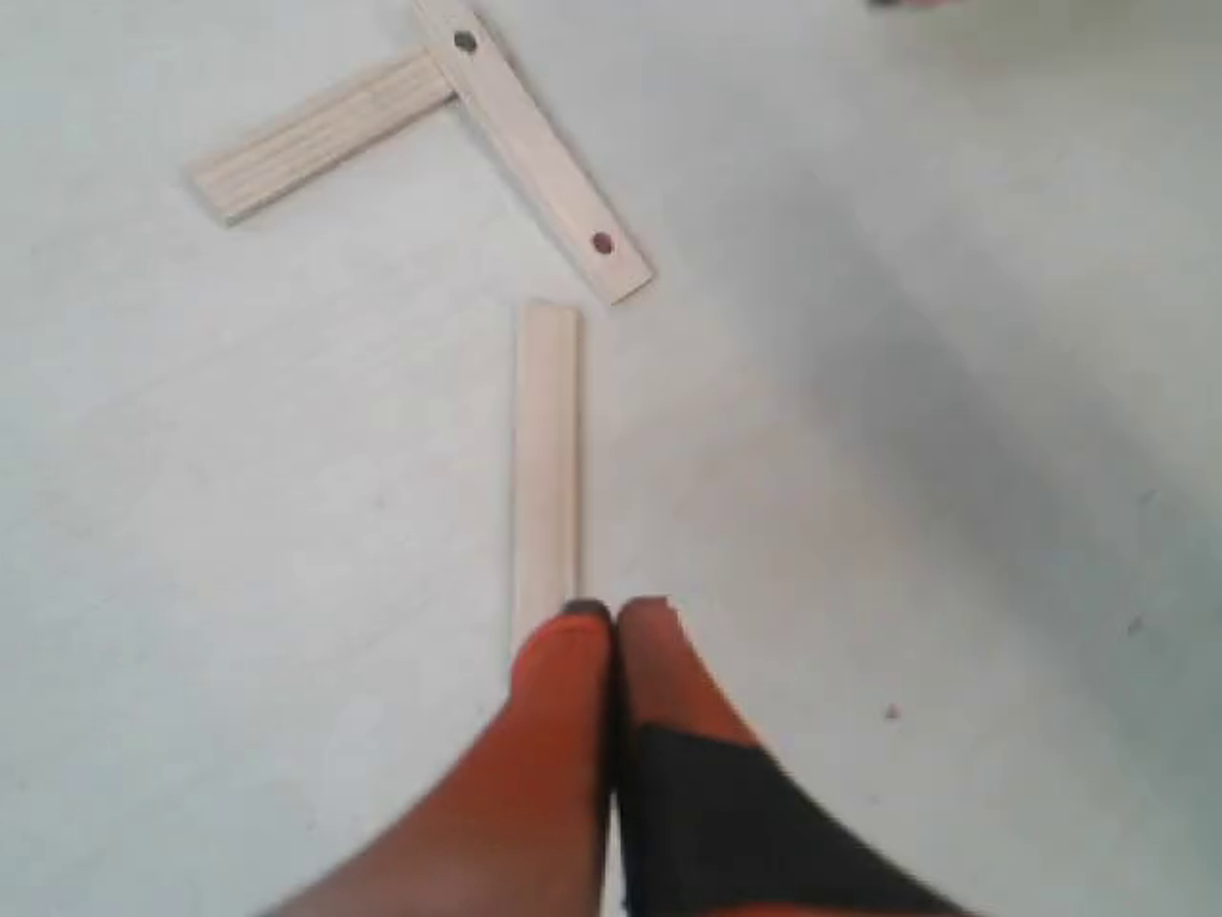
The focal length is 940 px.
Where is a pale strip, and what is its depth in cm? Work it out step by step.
Pixel: (346, 119)
Edges: (305, 104), (338, 162)
Apparent size = sqrt((338 - 305)**2 + (162 - 104)**2) = 67 px
Actual size ~ 1.8 cm
Depth = focal length * actual size / apparent size = 940 * 1.8 / 67 = 25.3 cm
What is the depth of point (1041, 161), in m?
0.394
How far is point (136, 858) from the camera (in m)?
0.205
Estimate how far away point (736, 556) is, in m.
0.274
